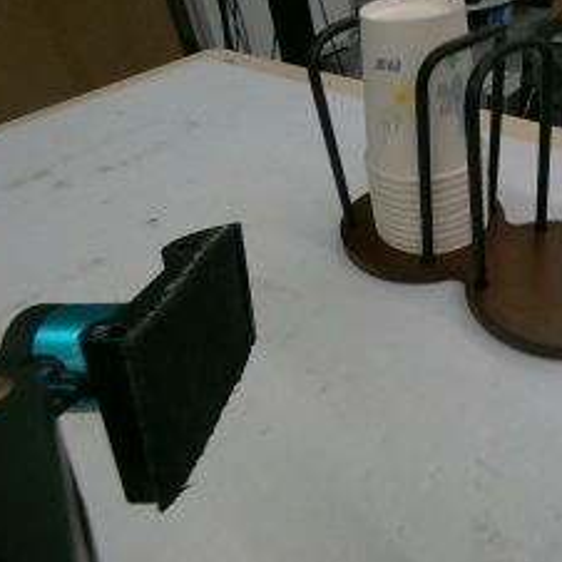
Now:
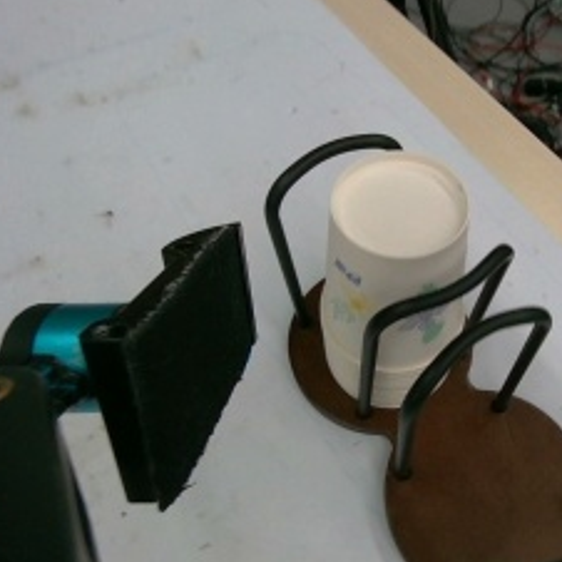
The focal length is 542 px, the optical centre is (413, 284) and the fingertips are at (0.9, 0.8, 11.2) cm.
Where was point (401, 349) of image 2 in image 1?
[448, 149]
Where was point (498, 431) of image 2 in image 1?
[550, 242]
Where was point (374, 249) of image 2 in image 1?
[403, 21]
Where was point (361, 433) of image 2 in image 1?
[432, 283]
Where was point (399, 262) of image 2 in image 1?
[424, 25]
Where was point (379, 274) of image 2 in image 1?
[410, 44]
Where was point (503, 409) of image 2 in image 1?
[545, 229]
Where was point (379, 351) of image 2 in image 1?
[431, 153]
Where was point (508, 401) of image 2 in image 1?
[546, 222]
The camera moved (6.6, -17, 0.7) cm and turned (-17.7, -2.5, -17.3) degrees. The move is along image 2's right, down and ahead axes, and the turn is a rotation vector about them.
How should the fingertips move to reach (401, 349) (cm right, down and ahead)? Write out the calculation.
Same point in image 1: (448, 149)
Lens distortion: small
With the camera's turn undone = (448, 149) rotated by (17.7, 2.5, 17.3) degrees = (550, -25)
Parallax in y = -25 - 349 = -374 px
Pixels from centre = -25 - 284 = -309 px
Depth = (focal length · move down - pixels from centre · move ahead) / parallax = (542 · (-17) - (-309) · 0.7) / (-374) = (-9214 - (-216.3)) / (-374) = -8997.7 / (-374) = 24.1 cm
Right of the camera = (x - centre x) · depth / focal length = (401 - 413) · 24.1 / 542 = -0.5 cm
Down from the camera = (y - centre y) · depth / focal length = (349 - 284) · 24.1 / 542 = 2.9 cm
From the fingertips = (right, down, depth) - fingertips = (-0.5, 2.9, 24.1) - (0.9, 0.8, 11.2) = (-1.4, 2.1, 12.9) cm
Would the fingertips close on that exact spot? no
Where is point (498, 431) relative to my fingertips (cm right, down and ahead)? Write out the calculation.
Same point in image 1: (550, 242)
Lens distortion: small
With the camera's turn undone = (550, 242) rotated by (17.7, 2.5, 17.3) degrees = (618, 116)
Parallax in y = 116 - 431 = -315 px
Pixels from centre = 116 - 284 = -168 px
Depth = (focal length · move down - pixels from centre · move ahead) / parallax = (542 · (-17) - (-168) · 0.7) / (-315) = (-9214 - (-117.6)) / (-315) = -9096.4 / (-315) = 28.9 cm
Right of the camera = (x - centre x) · depth / focal length = (498 - 413) · 28.9 / 542 = 4.5 cm
Down from the camera = (y - centre y) · depth / focal length = (431 - 284) · 28.9 / 542 = 7.8 cm
From the fingertips = (right, down, depth) - fingertips = (4.5, 7.8, 28.9) - (0.9, 0.8, 11.2) = (3.6, 7.0, 17.7) cm
Would the fingertips close on that exact spot? no
